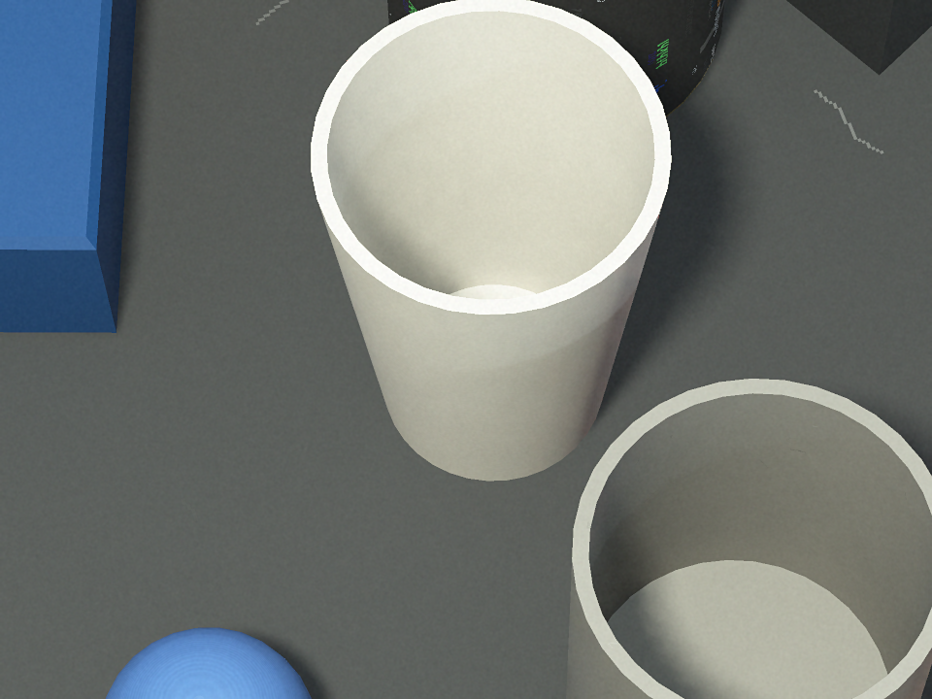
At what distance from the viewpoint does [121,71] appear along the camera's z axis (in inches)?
28.94

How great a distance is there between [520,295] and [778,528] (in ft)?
0.270

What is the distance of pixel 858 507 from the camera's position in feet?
2.147

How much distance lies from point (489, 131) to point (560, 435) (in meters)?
0.065

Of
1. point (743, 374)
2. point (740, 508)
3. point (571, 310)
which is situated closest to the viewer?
point (571, 310)

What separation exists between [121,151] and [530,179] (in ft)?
0.320

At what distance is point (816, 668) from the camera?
0.691 m

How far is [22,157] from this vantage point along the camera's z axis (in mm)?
700

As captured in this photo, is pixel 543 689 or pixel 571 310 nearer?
pixel 571 310

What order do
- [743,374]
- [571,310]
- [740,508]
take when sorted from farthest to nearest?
[743,374]
[740,508]
[571,310]

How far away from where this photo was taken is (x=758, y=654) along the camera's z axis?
0.693 meters

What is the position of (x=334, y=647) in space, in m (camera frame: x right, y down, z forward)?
(-0.027, 0.061, 0.699)

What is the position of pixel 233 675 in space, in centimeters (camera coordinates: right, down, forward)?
(-4.4, 6.2, 65.3)

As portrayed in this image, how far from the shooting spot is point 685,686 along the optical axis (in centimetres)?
69.0

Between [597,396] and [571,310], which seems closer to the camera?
[571,310]

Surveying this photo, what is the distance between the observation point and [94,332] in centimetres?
72.8

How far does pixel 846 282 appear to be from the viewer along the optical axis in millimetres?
733

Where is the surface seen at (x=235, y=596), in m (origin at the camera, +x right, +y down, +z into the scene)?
(-0.047, 0.051, 0.704)

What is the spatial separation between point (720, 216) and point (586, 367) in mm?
86

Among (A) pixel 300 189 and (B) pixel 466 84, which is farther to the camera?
(A) pixel 300 189

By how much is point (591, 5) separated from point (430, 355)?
0.087 meters

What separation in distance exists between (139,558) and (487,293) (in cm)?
9.3

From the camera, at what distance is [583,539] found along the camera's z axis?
0.615 meters
